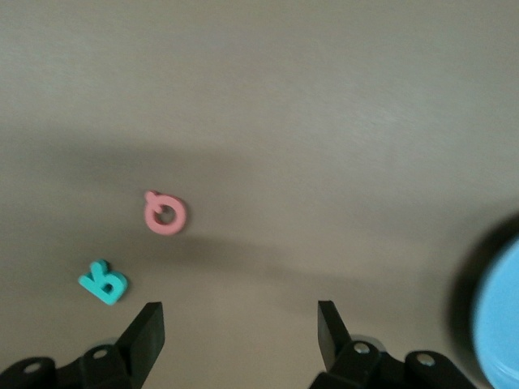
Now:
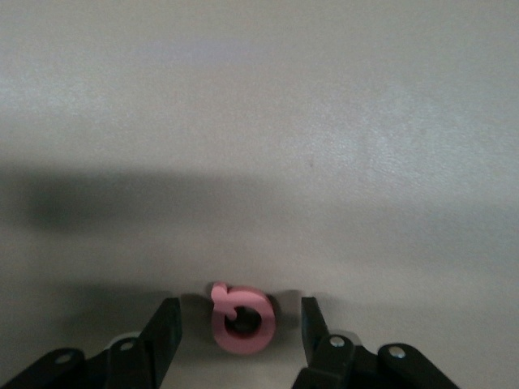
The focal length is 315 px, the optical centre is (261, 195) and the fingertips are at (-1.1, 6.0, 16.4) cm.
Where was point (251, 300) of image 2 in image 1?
[172, 202]
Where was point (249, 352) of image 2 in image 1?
[167, 233]
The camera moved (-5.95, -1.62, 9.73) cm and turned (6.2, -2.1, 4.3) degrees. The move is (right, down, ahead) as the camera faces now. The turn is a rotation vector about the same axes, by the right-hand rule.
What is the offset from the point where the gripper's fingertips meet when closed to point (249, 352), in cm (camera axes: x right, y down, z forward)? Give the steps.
Match in image 1: (167, 233)
Lens distortion: small
Corrected for the turn = (167, 233) rotated by (-6.2, 2.1, -4.3) degrees = (182, 274)
Parallax in y = 274 − 352 = -78 px
Pixels from centre = 274 − 195 = 79 px
Depth = (focal length × move down − pixels from centre × move ahead) ÷ parallax = (315 × (-1.62) − 79 × 9.73) ÷ (-78) = (-510.3 − 768.67) ÷ (-78) = -1278.97 ÷ (-78) = 16.4 cm
Right of the camera = (x − centre x) × depth ÷ focal length = (249 − 261) × 16.4 ÷ 315 = -0.6 cm
Down from the camera = (y − centre y) × depth ÷ focal length = (352 − 195) × 16.4 ÷ 315 = 8.2 cm
From the fingertips = (right, down, depth) − fingertips = (-0.6, 8.2, 16.4) − (-1.1, 6.0, 16.4) = (0.5, 2.2, 0.0) cm
Is that point where the fingertips would close? no
